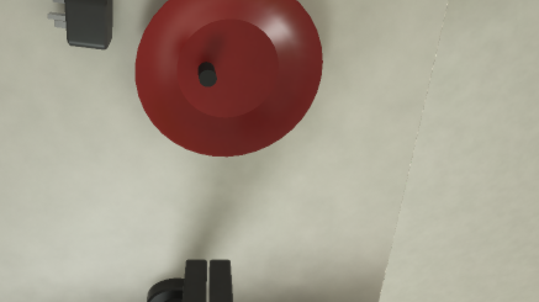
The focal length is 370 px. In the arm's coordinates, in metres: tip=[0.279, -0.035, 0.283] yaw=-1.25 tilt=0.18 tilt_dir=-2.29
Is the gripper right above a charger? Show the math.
Charger: pixel (85, 17)
Spot straight below the gripper: (184, 35)
Offset right in the image: about -0.085 m
Offset up in the image: about 0.024 m
Image right, in the arm's axes = (cos(yaw), sin(yaw)) = (cos(-1.25), sin(-1.25)) = (0.315, -0.949)
Image up, in the arm's axes = (-sin(yaw), cos(yaw)) = (0.949, 0.315)
Move = offset right * image right + offset up * image up = -0.085 * (0.315, -0.949) + 0.024 * (0.949, 0.315) = (-0.004, 0.088) m
Goal = tip + move = (0.279, -0.035) + (-0.004, 0.088) = (0.275, 0.053) m
Length of the move = sqrt((-0.004)^2 + 0.088^2) = 0.088 m
Lined up (within 0.02 m)? 0.088 >= 0.02, so no
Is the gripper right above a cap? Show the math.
Cap: pixel (206, 74)
Spot straight below the gripper: (184, 35)
Offset right in the image: about 0.020 m
Offset up in the image: about -0.033 m
Image right, in the arm's axes = (cos(yaw), sin(yaw)) = (cos(-1.25), sin(-1.25)) = (0.315, -0.949)
Image up, in the arm's axes = (-sin(yaw), cos(yaw)) = (0.949, 0.315)
Move = offset right * image right + offset up * image up = 0.020 * (0.315, -0.949) + (-0.033) * (0.949, 0.315) = (-0.025, -0.029) m
Goal = tip + move = (0.279, -0.035) + (-0.025, -0.029) = (0.254, -0.064) m
Length of the move = sqrt((-0.025)^2 + (-0.029)^2) = 0.038 m
Lined up (within 0.02 m)? 0.038 >= 0.02, so no
